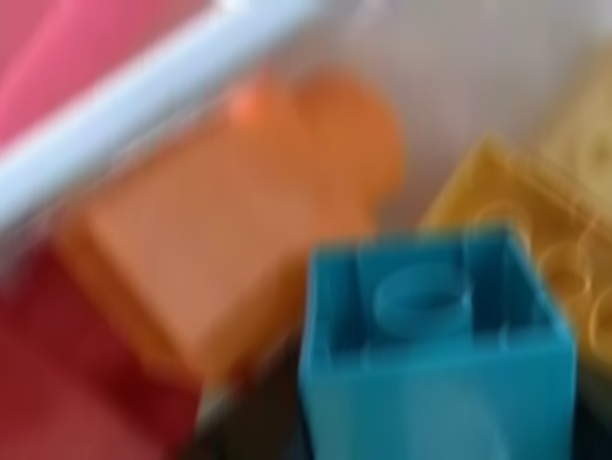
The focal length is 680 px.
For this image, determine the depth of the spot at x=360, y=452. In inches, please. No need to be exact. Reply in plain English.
The depth of the spot at x=360, y=452 is 3 inches.
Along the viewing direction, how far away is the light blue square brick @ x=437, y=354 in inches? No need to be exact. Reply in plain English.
Measured from the camera, the light blue square brick @ x=437, y=354 is 3 inches away.
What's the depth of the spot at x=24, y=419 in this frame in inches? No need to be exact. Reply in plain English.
The spot at x=24, y=419 is at a depth of 5 inches.
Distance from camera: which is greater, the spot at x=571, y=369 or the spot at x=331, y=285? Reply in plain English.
In this photo, of the spot at x=571, y=369 and the spot at x=331, y=285, the more distant one is the spot at x=331, y=285.
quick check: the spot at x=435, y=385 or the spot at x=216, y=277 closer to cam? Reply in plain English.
Of the spot at x=435, y=385 and the spot at x=216, y=277, nearest the camera position is the spot at x=435, y=385.
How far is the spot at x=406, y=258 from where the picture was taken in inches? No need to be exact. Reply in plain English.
The camera is separated from the spot at x=406, y=258 by 4 inches.
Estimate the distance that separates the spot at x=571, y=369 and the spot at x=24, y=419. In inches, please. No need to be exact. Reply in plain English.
The segment joining the spot at x=571, y=369 and the spot at x=24, y=419 has a length of 4 inches.
